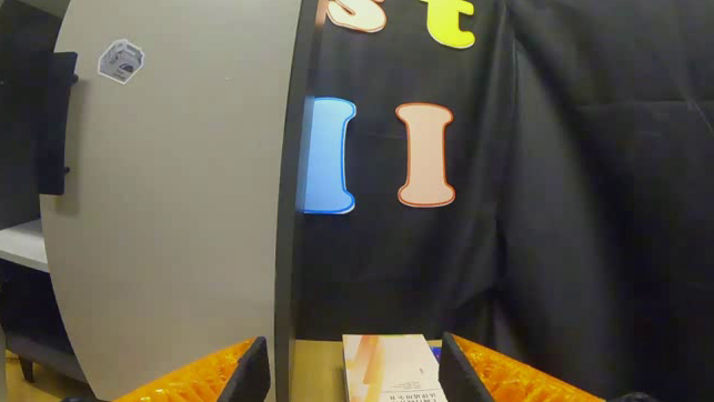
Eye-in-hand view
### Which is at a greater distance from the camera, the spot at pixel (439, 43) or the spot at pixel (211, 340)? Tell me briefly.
Looks like the spot at pixel (439, 43).

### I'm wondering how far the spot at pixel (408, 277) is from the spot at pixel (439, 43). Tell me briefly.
Roughly 76.8 cm in a straight line.

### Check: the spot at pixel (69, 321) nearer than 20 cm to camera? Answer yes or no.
no

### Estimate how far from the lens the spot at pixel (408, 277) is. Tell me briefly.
Roughly 93.3 cm from the viewpoint.

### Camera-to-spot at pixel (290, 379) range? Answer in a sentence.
The spot at pixel (290, 379) sits about 39.6 cm away.

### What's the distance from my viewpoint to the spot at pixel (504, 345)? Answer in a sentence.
It's 88.0 cm away.

